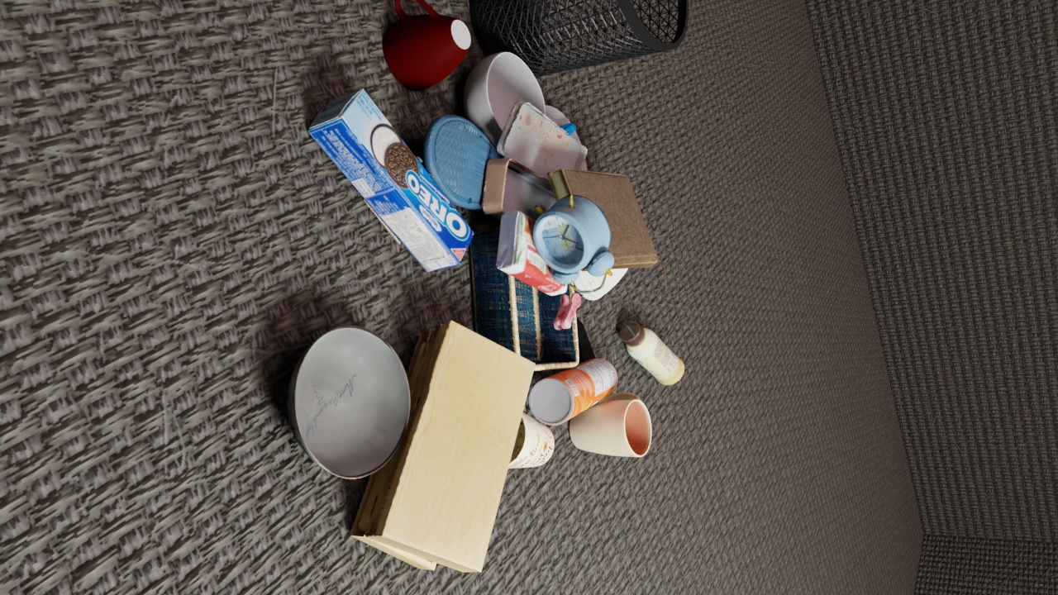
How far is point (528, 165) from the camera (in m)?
1.010
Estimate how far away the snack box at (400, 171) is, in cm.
87.0
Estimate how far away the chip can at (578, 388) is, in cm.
107.3
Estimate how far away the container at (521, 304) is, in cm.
103.0
